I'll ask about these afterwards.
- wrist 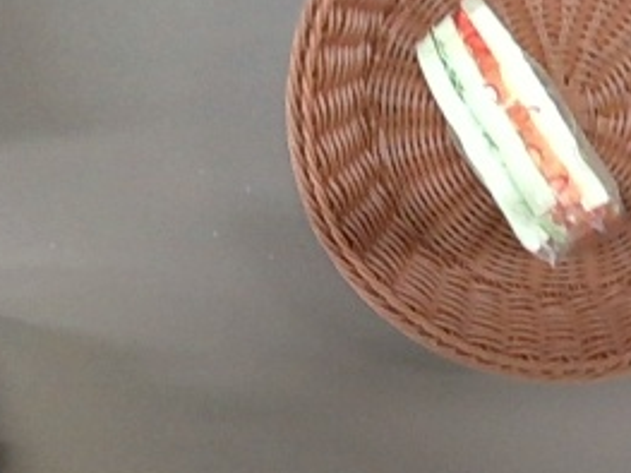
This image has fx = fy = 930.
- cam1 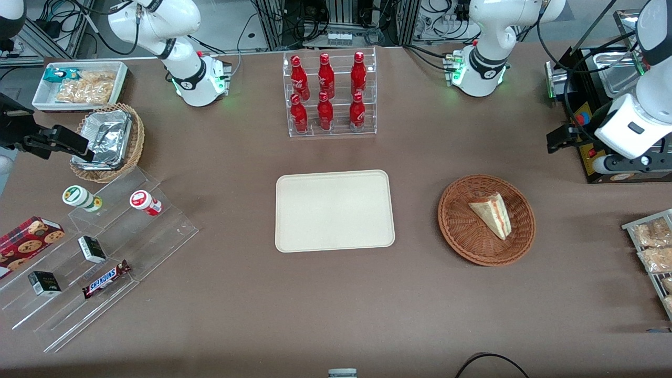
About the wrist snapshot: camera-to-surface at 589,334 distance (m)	0.53
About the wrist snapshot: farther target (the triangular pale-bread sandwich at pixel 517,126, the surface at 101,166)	surface at 101,166
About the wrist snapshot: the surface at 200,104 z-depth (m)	0.58
